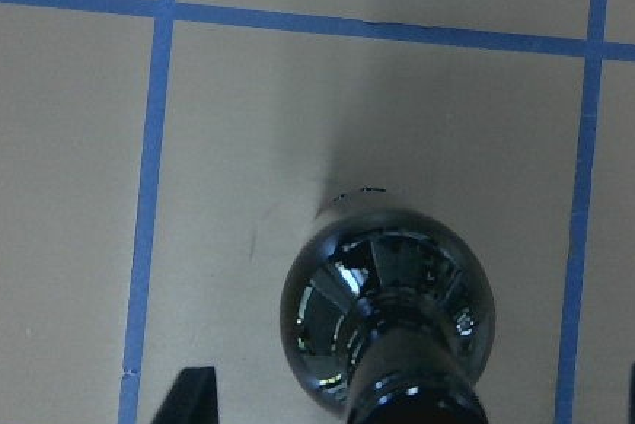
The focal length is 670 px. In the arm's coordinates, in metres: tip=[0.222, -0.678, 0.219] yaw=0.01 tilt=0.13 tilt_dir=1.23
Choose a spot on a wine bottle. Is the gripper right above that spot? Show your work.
Wine bottle: at (385, 290)
Where the gripper would land: (418, 381)
Gap right in the picture: about -0.005 m
Gap up in the picture: about 0.012 m
Picture right, in the arm's axes = (cos(yaw), sin(yaw)) = (cos(0.01), sin(0.01)) = (1.000, 0.010)
Picture up, in the arm's axes = (-sin(yaw), cos(yaw)) = (-0.010, 1.000)
Move = gap right * picture right + gap up * picture up = -0.005 * (1.000, 0.010) + 0.012 * (-0.010, 1.000) = (-0.005, 0.012) m
Goal = tip + move = (0.222, -0.678) + (-0.005, 0.012) = (0.217, -0.666) m
Distance to move = sqrt((-0.005)^2 + 0.012^2) = 0.013 m
Lined up (within 0.02 m)? 0.013 < 0.02, so yes
